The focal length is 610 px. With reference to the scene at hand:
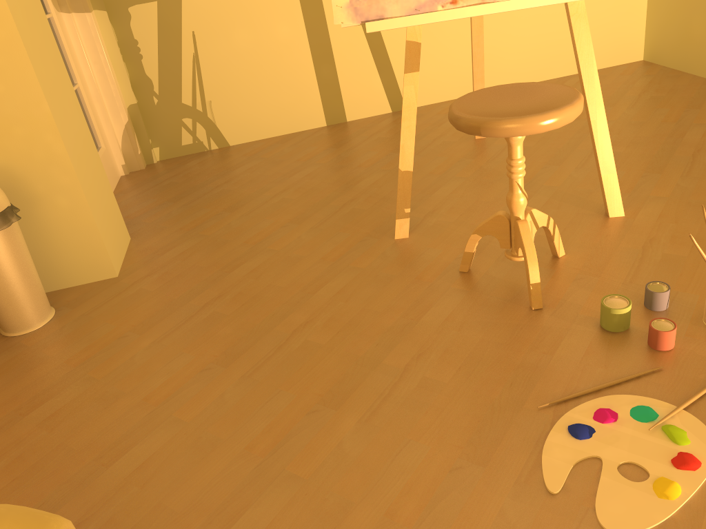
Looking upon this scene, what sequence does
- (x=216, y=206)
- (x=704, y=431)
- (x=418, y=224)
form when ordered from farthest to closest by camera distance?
(x=216, y=206) → (x=418, y=224) → (x=704, y=431)

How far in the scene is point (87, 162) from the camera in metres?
2.26

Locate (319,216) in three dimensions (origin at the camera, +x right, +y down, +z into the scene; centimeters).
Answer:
(-14, -20, 250)

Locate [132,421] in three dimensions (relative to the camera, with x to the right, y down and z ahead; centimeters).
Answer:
(-57, 41, 158)

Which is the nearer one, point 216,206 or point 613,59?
point 216,206

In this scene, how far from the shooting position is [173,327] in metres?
1.94

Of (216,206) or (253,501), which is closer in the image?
(253,501)

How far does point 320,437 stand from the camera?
56.0 inches

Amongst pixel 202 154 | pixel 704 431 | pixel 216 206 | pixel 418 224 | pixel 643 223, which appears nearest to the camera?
pixel 704 431

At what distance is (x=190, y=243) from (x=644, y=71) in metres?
2.78

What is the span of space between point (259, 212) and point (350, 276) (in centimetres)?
76

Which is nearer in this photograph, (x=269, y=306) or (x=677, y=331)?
(x=677, y=331)

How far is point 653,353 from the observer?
4.89ft

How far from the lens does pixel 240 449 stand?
1.43 m

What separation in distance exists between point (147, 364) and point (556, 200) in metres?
1.54

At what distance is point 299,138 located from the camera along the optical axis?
11.4 feet

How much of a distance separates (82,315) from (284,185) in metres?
1.12

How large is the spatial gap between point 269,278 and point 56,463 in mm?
879

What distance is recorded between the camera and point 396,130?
3.33 m

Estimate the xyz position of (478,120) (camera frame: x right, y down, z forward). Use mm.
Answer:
(313, -357, 1520)

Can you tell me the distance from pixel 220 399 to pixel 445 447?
1.99 feet

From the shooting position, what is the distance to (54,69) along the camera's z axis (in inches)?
83.9

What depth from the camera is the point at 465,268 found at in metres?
1.94
